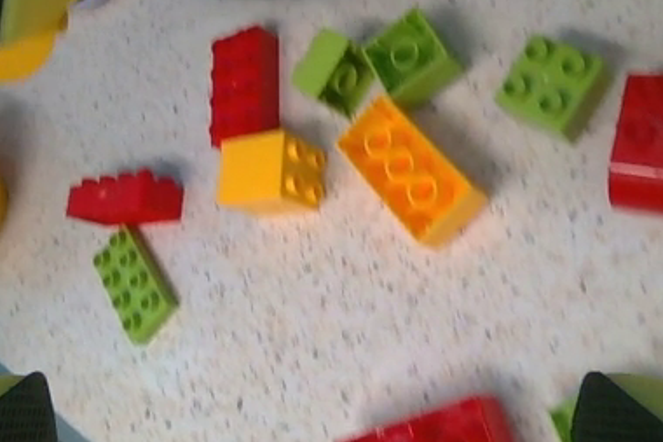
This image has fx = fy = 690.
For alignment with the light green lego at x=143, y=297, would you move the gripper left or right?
Left.
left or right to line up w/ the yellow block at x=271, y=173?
Left.
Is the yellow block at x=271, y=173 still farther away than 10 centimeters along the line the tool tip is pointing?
Yes.
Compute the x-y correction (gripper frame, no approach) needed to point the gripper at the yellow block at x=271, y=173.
Left: 17 millimeters, then down: 73 millimeters.
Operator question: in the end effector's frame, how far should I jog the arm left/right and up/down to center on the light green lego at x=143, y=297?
Left: 87 millimeters, then down: 158 millimeters.
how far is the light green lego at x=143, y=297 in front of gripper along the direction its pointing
226 millimeters.
